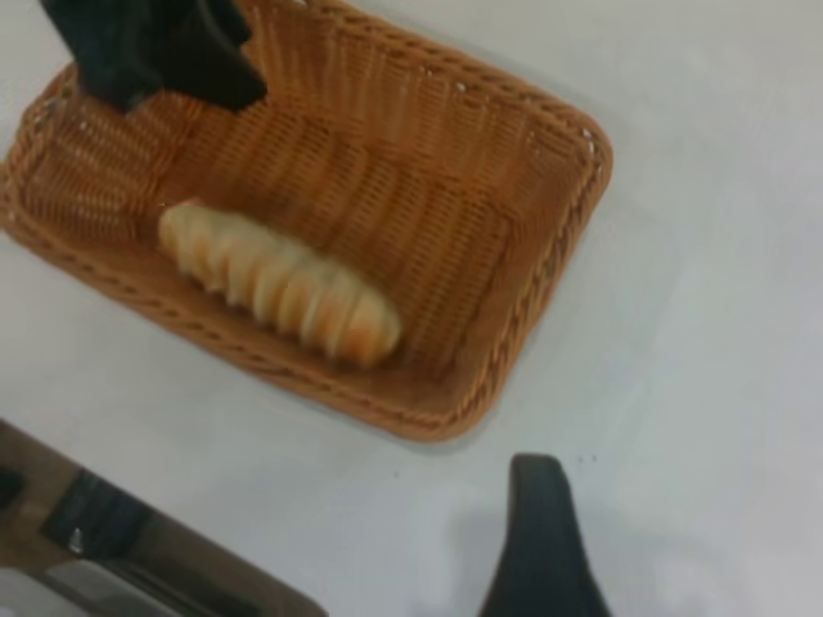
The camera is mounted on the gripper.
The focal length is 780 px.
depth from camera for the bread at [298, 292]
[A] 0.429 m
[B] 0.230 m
[A] 0.429 m
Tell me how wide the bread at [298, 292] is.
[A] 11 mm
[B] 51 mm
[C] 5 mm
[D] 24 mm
[B] 51 mm
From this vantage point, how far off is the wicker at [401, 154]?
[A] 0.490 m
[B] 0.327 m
[A] 0.490 m
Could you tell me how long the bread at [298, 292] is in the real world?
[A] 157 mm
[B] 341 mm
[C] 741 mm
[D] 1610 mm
[A] 157 mm
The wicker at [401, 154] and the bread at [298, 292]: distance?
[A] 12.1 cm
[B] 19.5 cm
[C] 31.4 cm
[A] 12.1 cm
